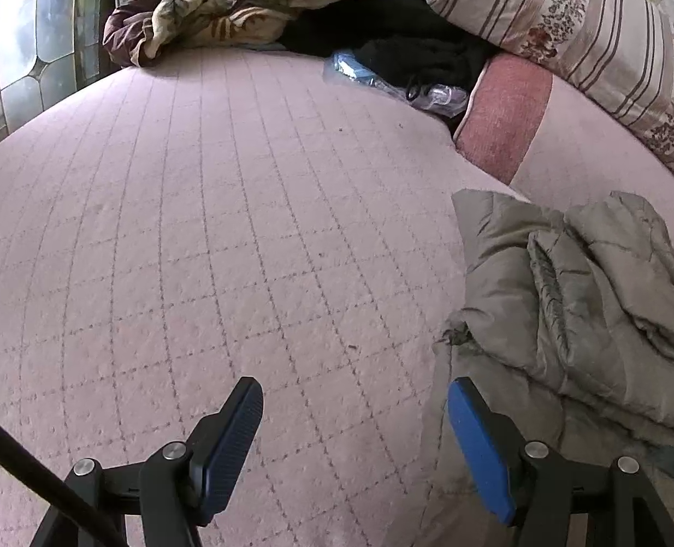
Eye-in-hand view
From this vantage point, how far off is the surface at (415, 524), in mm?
118
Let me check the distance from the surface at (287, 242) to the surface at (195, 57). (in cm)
42
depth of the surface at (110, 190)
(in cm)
23
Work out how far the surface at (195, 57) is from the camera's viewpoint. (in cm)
42
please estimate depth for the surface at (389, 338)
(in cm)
22
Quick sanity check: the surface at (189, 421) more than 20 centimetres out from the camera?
no
